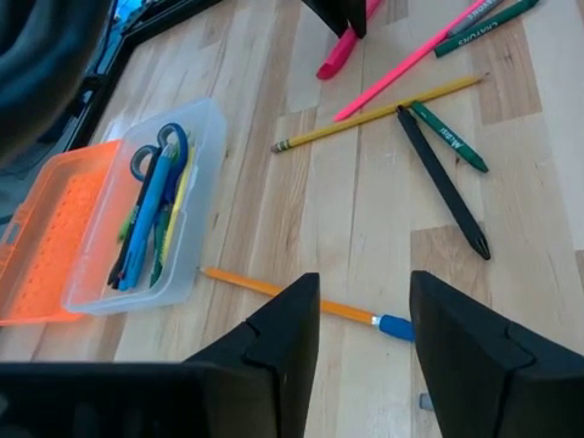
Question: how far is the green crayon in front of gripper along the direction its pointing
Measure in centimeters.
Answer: 18.3 cm.

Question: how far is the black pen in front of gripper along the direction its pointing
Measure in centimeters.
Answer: 15.5 cm.

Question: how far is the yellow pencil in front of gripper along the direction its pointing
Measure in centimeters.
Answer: 23.7 cm.

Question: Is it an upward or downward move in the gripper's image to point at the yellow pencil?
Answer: Up.

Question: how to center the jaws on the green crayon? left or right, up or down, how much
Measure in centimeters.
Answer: Right: 7.0 cm, then up: 1.9 cm.

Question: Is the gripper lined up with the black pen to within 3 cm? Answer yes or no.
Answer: No.

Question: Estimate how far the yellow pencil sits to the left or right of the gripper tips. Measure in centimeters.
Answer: Right: 2.6 cm.

